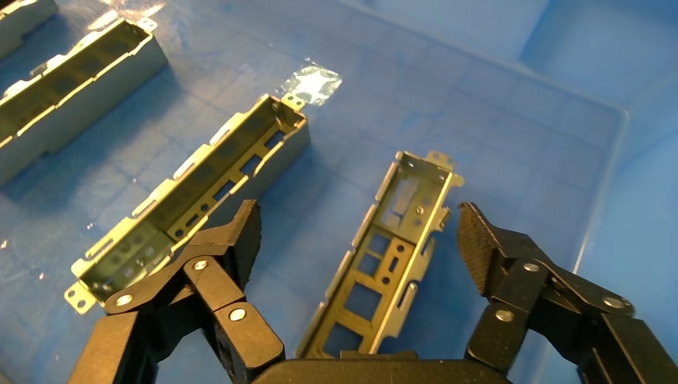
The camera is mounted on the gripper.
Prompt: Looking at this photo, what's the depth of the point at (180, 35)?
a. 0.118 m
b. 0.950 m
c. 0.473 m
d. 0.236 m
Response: d.

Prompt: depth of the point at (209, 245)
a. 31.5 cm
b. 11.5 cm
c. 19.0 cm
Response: b.

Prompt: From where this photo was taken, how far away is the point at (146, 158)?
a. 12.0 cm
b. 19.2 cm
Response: b.

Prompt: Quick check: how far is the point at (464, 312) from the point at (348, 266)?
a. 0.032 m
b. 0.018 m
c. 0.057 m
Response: c.

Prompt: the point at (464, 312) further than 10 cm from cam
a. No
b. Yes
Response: b.

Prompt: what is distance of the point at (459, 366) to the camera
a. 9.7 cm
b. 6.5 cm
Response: b.

